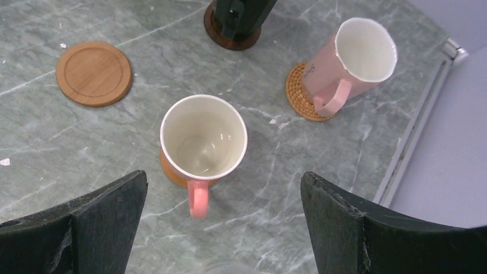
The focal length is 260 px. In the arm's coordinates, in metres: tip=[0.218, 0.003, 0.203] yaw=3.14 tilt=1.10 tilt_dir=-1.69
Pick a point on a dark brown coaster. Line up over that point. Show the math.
Dark brown coaster: pixel (93, 72)
Spot straight below the gripper: (204, 188)
Gap right in the image ≈ -0.136 m
Gap up in the image ≈ 0.150 m
Image right, in the arm's axes = (cos(yaw), sin(yaw)) = (cos(3.14), sin(3.14)) = (-1.000, 0.002)
Image up, in the arm's axes = (-sin(yaw), cos(yaw)) = (-0.002, -1.000)
Move = gap right × image right + gap up × image up = -0.136 × (-1.000, 0.002) + 0.150 × (-0.002, -1.000) = (0.136, -0.150) m
Target = tip + move = (0.218, 0.003) + (0.136, -0.150) = (0.354, -0.147) m
Length of the move = √(0.136² + (-0.150)²) = 0.202 m
Lined up to begin with (within 0.02 m)? 0.202 ≥ 0.02, so no
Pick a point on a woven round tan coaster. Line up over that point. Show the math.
Woven round tan coaster: pixel (303, 106)
Spot straight below the gripper: (204, 188)
Gap right in the image ≈ 0.157 m
Gap up in the image ≈ 0.128 m
Image right, in the arm's axes = (cos(yaw), sin(yaw)) = (cos(3.14), sin(3.14)) = (-1.000, 0.002)
Image up, in the arm's axes = (-sin(yaw), cos(yaw)) = (-0.002, -1.000)
Move = gap right × image right + gap up × image up = 0.157 × (-1.000, 0.002) + 0.128 × (-0.002, -1.000) = (-0.157, -0.128) m
Target = tip + move = (0.218, 0.003) + (-0.157, -0.128) = (0.061, -0.125) m
Length of the move = √((-0.157)² + (-0.128)²) = 0.203 m
Lined up to begin with (within 0.02 m)? 0.203 ≥ 0.02, so no
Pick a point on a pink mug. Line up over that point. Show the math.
Pink mug: pixel (357, 45)
Spot straight below the gripper: (204, 188)
Gap right in the image ≈ 0.190 m
Gap up in the image ≈ 0.181 m
Image right, in the arm's axes = (cos(yaw), sin(yaw)) = (cos(3.14), sin(3.14)) = (-1.000, 0.002)
Image up, in the arm's axes = (-sin(yaw), cos(yaw)) = (-0.002, -1.000)
Move = gap right × image right + gap up × image up = 0.190 × (-1.000, 0.002) + 0.181 × (-0.002, -1.000) = (-0.190, -0.181) m
Target = tip + move = (0.218, 0.003) + (-0.190, -0.181) = (0.028, -0.178) m
Length of the move = √((-0.190)² + (-0.181)²) = 0.262 m
Lined up to begin with (within 0.02 m)? 0.262 ≥ 0.02, so no
